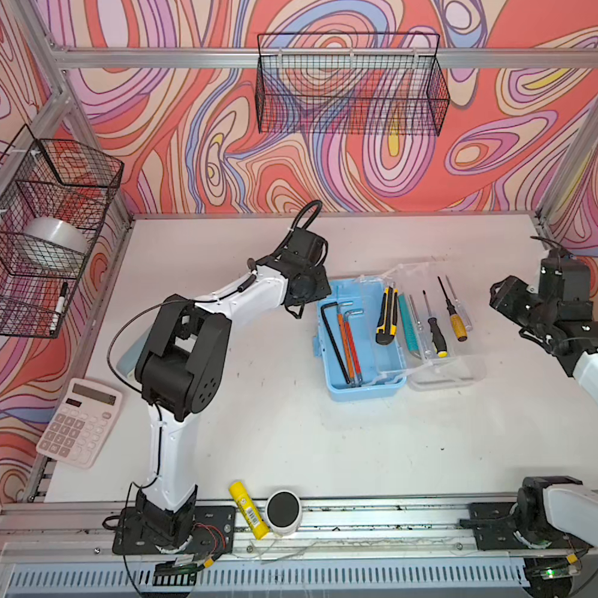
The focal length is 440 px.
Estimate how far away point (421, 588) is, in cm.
70.3
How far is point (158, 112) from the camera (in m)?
1.040
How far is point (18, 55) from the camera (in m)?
0.841
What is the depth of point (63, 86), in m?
0.946
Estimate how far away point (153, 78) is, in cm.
97.1
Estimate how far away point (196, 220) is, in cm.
126.1
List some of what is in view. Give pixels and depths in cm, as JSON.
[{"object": "black white tape roll", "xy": [283, 507], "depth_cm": 72.4}, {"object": "white calculator", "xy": [81, 413], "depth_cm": 85.8}, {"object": "yellow glue stick", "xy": [260, 527], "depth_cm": 73.2}, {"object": "grey duct tape roll", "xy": [57, 230], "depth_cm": 75.5}]
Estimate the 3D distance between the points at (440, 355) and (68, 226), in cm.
70.7
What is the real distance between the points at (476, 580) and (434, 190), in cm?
88.2
